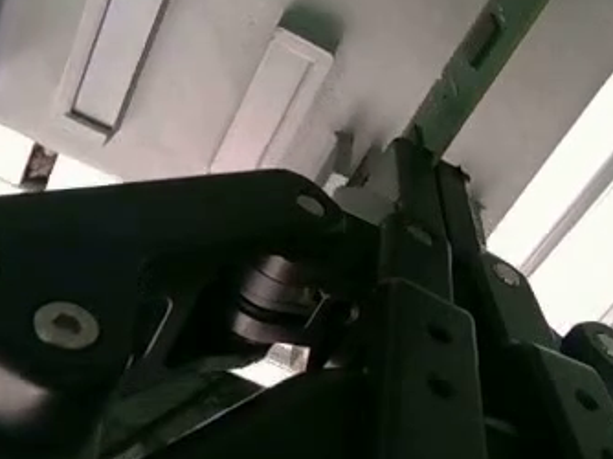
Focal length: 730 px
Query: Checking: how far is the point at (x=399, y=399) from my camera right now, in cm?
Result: Its depth is about 7.9 centimetres.
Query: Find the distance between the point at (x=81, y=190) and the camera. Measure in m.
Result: About 0.097 metres from the camera.
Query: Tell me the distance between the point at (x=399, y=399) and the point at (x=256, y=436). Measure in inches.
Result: About 0.6 inches apart.
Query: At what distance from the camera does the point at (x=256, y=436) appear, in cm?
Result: About 7.8 centimetres from the camera.
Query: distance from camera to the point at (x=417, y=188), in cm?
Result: It's about 14.3 centimetres away.
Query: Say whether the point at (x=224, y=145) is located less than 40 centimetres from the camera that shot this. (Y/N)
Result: Y
